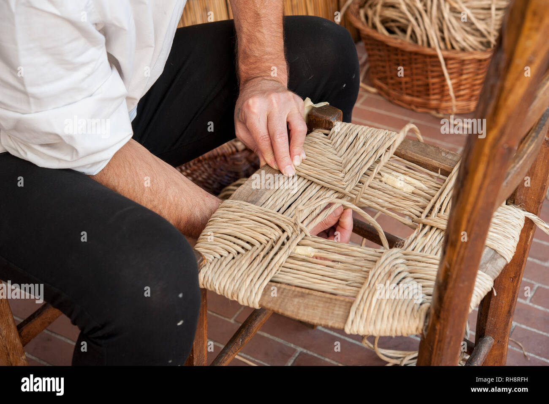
Determine the length of the woven straw seat.
Answer:
approx. 47.0 centimeters
Along the viewing direction, how far away is the woven straw seat?
Answer:
approx. 104.7 centimeters
